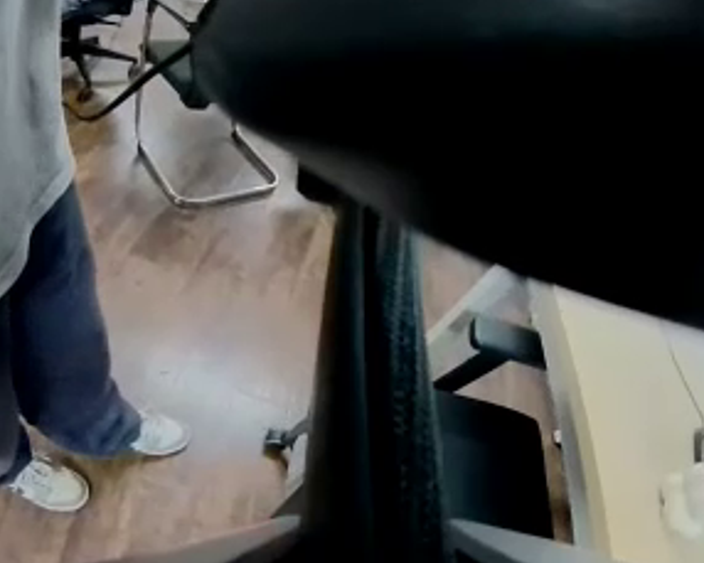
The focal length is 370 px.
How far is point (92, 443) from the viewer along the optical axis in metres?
0.596

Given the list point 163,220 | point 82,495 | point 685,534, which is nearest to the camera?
point 685,534

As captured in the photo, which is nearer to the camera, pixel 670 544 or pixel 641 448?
pixel 670 544

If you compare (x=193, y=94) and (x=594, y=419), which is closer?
(x=594, y=419)

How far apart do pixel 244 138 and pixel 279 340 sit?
1.066 m

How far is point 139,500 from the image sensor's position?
0.706m

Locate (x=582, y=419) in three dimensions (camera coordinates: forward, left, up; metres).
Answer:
(0.416, -0.306, -0.177)

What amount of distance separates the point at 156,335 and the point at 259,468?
470mm

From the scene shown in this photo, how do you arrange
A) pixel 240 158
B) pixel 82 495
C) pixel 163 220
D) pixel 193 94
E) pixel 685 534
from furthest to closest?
pixel 240 158 → pixel 163 220 → pixel 193 94 → pixel 82 495 → pixel 685 534

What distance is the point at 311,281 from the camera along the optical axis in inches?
53.60

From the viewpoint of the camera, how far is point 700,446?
507mm

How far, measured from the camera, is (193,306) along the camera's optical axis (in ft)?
3.603

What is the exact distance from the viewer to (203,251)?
1.243 m

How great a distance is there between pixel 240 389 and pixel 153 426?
0.261m

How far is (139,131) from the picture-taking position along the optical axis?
1.413 metres

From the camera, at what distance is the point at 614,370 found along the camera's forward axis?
51.7 cm

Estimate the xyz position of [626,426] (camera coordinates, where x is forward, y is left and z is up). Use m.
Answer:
(0.439, -0.408, -0.206)

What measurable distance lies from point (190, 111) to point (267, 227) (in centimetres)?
83.6

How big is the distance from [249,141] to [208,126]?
214 millimetres

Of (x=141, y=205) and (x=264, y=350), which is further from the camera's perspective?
(x=141, y=205)

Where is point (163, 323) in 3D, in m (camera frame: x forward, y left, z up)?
(1.023, 0.547, -0.110)

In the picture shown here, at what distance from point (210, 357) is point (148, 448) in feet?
1.024

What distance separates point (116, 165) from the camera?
1327 mm
